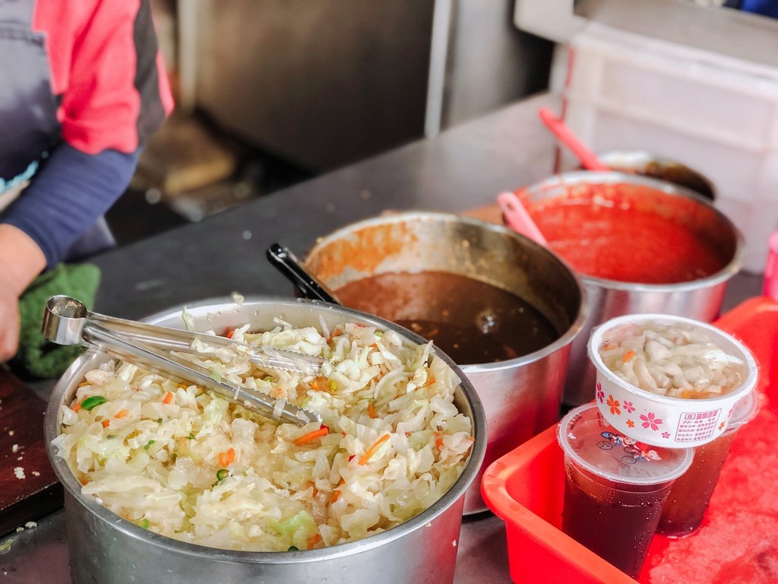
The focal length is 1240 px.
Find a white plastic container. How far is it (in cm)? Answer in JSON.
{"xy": [663, 408], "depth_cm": 89.6}
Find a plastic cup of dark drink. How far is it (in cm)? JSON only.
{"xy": [614, 487], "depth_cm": 90.9}
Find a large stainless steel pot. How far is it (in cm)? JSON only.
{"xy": [494, 265], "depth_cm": 121.8}
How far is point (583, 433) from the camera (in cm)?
95.3
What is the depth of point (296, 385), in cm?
93.0
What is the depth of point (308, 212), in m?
1.560
